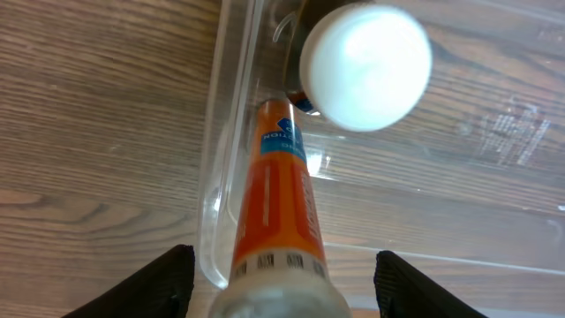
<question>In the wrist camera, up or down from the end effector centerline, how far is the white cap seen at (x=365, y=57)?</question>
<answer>6.4 centimeters up</answer>
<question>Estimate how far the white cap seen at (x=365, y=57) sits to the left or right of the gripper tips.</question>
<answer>1.9 centimeters right</answer>
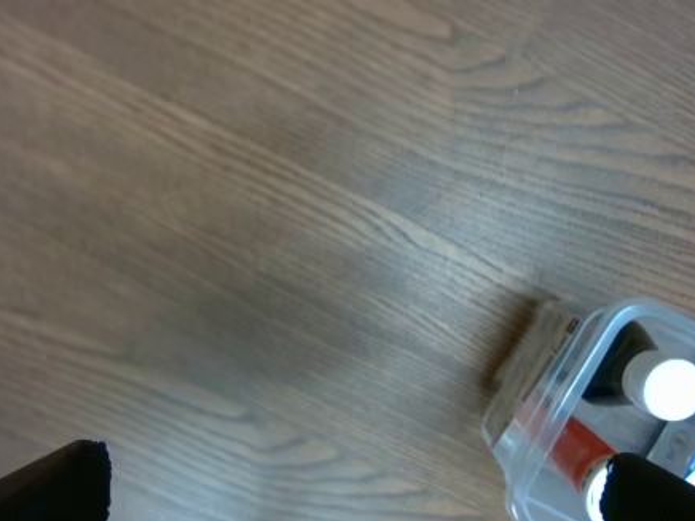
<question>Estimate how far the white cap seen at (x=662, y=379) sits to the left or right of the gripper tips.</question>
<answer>14.2 centimeters right</answer>
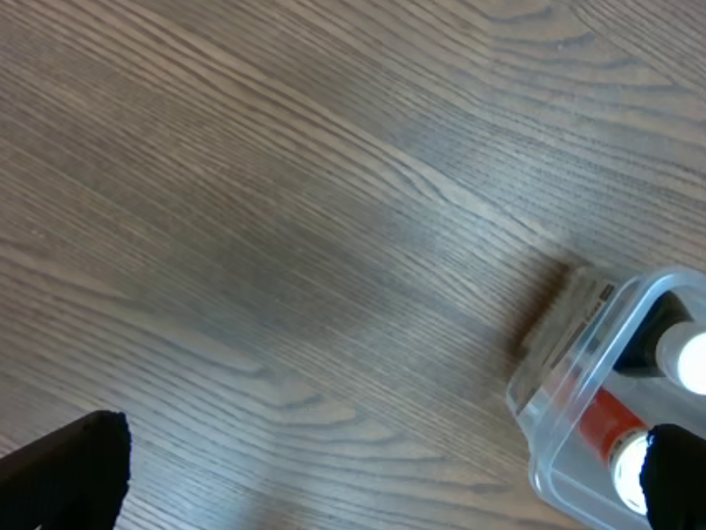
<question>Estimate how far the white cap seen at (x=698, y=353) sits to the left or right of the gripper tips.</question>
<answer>14.0 centimeters right</answer>
